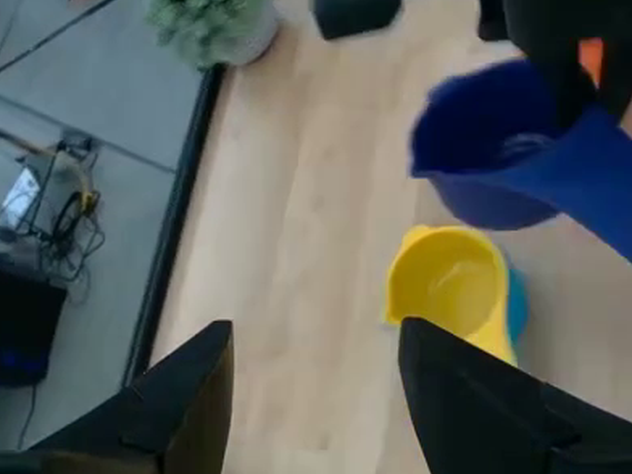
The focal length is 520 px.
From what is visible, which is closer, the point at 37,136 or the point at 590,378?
the point at 590,378

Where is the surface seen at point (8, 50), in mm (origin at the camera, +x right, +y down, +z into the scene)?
(-2703, -1640, 4420)

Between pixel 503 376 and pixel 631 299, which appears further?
pixel 631 299

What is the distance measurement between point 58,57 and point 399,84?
12.610 feet

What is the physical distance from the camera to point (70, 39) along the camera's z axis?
3.604 meters

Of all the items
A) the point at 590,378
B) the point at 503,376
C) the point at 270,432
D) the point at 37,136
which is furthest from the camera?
the point at 37,136

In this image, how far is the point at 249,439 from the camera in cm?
45.5

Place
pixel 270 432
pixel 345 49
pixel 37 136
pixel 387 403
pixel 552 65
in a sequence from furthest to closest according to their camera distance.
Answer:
pixel 37 136
pixel 345 49
pixel 270 432
pixel 387 403
pixel 552 65

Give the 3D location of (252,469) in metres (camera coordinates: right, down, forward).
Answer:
(-0.055, 0.201, 0.440)

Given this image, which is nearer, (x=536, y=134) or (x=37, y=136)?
(x=536, y=134)

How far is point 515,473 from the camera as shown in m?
0.067

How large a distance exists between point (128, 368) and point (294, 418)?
0.783ft

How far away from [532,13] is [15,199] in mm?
3187

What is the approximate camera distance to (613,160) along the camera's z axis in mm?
194

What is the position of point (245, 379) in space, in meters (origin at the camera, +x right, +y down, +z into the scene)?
(-0.066, 0.134, 0.482)

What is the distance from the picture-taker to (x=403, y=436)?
375 mm

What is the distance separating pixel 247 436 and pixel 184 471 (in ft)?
1.388

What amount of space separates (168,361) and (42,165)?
329.3cm

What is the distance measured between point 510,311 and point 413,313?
0.061 meters

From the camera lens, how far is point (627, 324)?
1.053 feet

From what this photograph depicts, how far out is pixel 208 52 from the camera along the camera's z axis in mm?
583

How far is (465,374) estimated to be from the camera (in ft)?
0.259

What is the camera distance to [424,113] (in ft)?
0.829
